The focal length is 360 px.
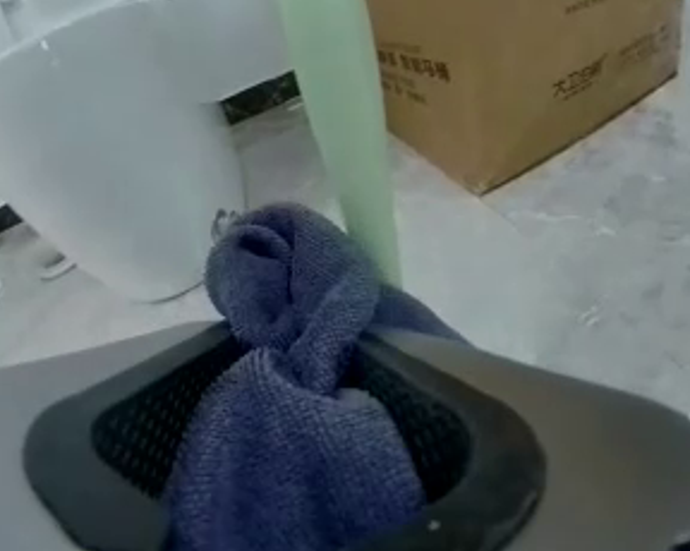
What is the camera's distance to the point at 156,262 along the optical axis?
503 millimetres

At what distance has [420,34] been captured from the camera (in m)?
0.41

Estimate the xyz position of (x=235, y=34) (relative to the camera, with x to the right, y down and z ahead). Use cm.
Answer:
(-31.7, -69.8, 87.3)

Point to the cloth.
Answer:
(283,451)

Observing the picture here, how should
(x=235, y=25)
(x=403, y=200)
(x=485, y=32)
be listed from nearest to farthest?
1. (x=485, y=32)
2. (x=403, y=200)
3. (x=235, y=25)

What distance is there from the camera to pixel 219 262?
0.10 m

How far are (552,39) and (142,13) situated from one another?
547 millimetres

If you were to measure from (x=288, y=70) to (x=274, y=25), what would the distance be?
0.15m

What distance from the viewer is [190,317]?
53.9 cm

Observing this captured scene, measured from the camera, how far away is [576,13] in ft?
1.18

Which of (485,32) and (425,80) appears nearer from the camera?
(485,32)

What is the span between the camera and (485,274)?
1.464 feet

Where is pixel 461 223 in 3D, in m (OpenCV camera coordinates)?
(0.164, -0.066, 0.511)

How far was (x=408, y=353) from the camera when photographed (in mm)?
99

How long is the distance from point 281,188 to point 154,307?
1.107 feet

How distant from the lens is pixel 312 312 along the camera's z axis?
0.10m

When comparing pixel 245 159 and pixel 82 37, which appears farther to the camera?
pixel 245 159
